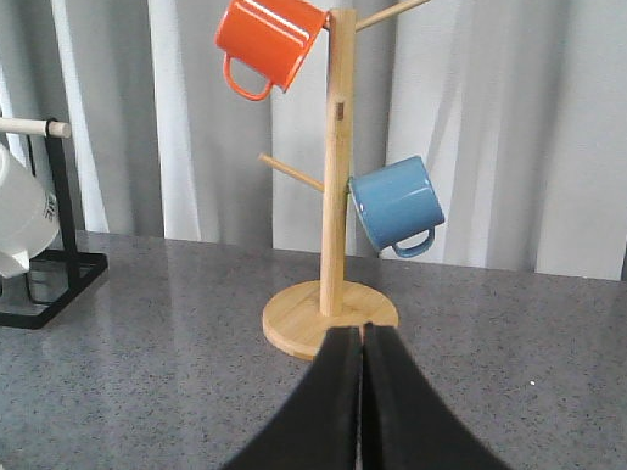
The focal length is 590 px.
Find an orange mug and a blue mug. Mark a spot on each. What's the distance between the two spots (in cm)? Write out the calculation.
Orange mug: pixel (269, 28), depth ≈ 45.3 cm
Blue mug: pixel (396, 202), depth ≈ 50.3 cm
Gap in the image plane ≈ 16.3 cm
Depth gap = 50.3 − 45.3 = 5.0 cm
Straight-line distance = √(gap in the image plane² + depth gap²) = √(16.3² + 5.0²) = 17.0 cm
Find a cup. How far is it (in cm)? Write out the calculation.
Location: (15, 213)
Edge pixels: (15, 158), (15, 274)
Size in pixels = 274 − 158 = 116 px
Physical size ≈ 10.0 cm
Depth = focal length × physical size ÷ size in pixels = 590 × 10.0 ÷ 116 = 50.9 cm
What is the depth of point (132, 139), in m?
0.73
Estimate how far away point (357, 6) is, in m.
0.63
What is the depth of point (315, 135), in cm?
67.8
